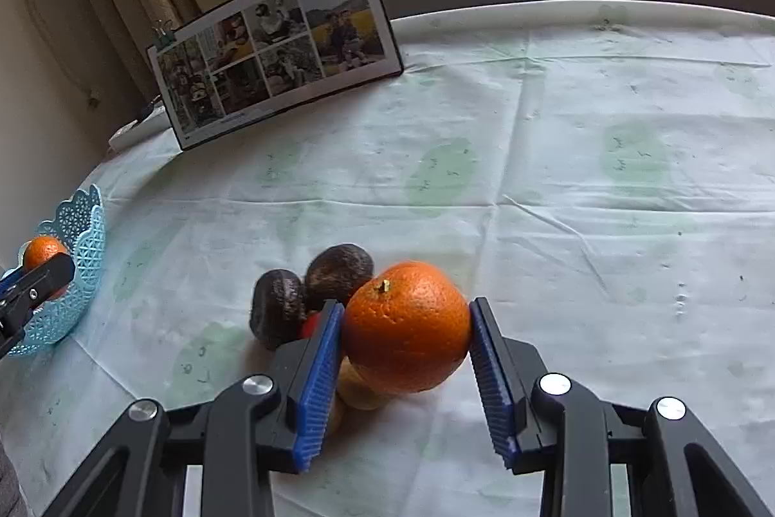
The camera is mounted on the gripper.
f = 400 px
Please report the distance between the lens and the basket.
Roughly 24.4 centimetres from the viewpoint.
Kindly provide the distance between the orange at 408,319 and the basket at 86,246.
My estimate is 29.9 centimetres.
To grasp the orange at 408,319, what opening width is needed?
roughly 3.7 centimetres
